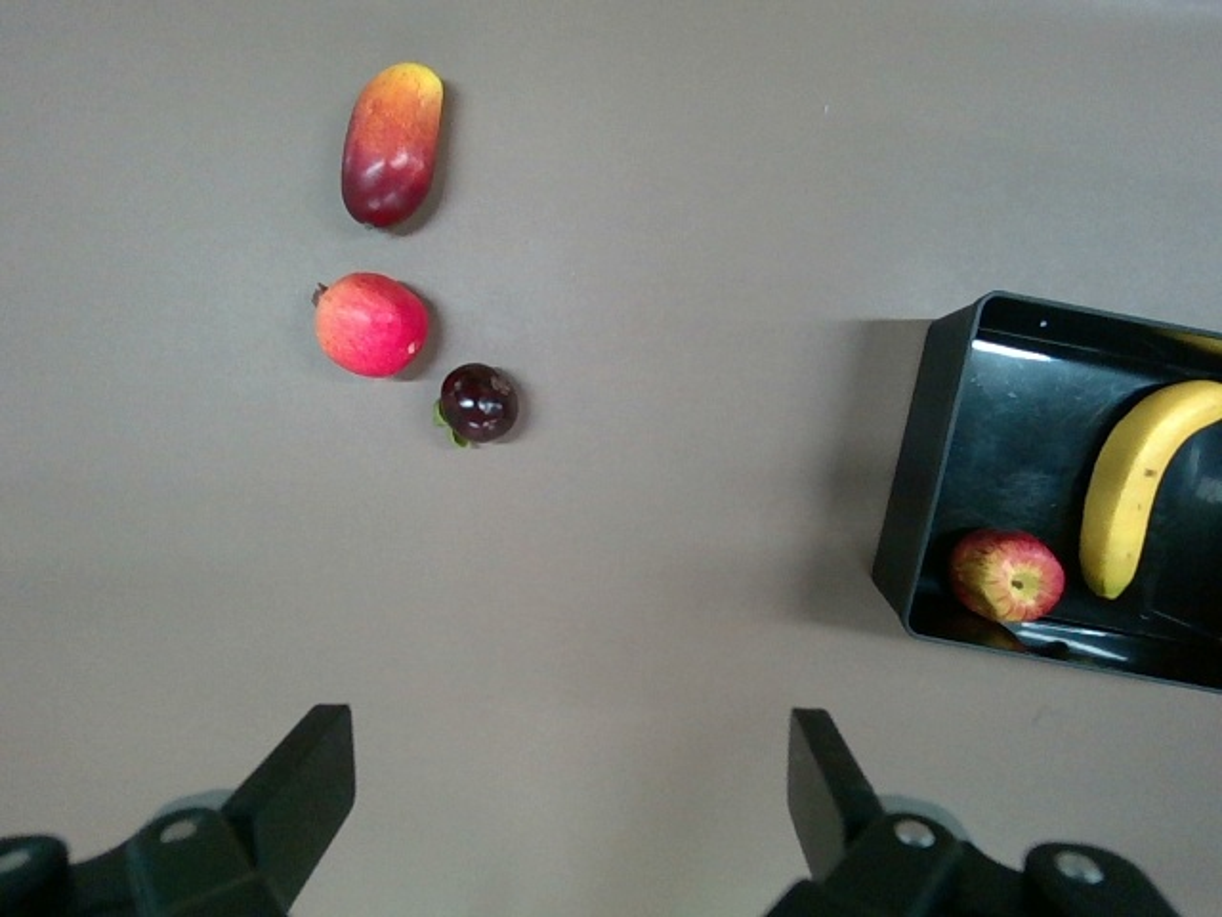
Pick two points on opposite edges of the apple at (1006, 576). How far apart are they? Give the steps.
Physical span: about 6.7 cm
Edges: (1002, 622), (1010, 532)
Apparent span = sqrt((1010 - 1002)^2 + (622 - 532)^2) = 90 px
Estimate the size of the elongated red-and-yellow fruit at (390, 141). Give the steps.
Physical span: about 11.6 cm
Edges: (378, 226), (403, 64)
Apparent span = sqrt((403 - 378)^2 + (226 - 64)^2) = 164 px
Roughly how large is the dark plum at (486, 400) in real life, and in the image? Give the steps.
Physical span: about 6.2 cm
Edges: (436, 417), (514, 391)
Apparent span = sqrt((514 - 436)^2 + (417 - 391)^2) = 82 px
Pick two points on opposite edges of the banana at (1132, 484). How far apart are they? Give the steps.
Physical span: about 16.5 cm
Edges: (1083, 573), (1190, 381)
Apparent span = sqrt((1190 - 1083)^2 + (573 - 381)^2) = 220 px
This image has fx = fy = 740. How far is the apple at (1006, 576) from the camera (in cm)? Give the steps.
Depth = focal length * physical span / apparent span = 740 * 6.7 / 90 = 55.1 cm
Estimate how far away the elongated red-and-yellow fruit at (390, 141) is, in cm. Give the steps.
Depth = focal length * physical span / apparent span = 740 * 11.6 / 164 = 52.3 cm
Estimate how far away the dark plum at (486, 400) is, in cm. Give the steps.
Depth = focal length * physical span / apparent span = 740 * 6.2 / 82 = 56.0 cm
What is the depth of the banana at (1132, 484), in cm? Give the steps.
Depth = focal length * physical span / apparent span = 740 * 16.5 / 220 = 55.5 cm
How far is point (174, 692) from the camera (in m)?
0.637
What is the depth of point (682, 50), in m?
0.567
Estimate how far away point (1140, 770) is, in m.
0.627
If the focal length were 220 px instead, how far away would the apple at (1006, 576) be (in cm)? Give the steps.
Depth = focal length * physical span / apparent span = 220 * 6.7 / 90 = 16.4 cm
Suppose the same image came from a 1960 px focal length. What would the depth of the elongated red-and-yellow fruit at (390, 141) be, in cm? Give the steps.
Depth = focal length * physical span / apparent span = 1960 * 11.6 / 164 = 138.6 cm
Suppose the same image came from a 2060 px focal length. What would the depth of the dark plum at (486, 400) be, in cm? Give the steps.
Depth = focal length * physical span / apparent span = 2060 * 6.2 / 82 = 155.8 cm
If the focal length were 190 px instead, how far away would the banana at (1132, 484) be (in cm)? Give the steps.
Depth = focal length * physical span / apparent span = 190 * 16.5 / 220 = 14.2 cm
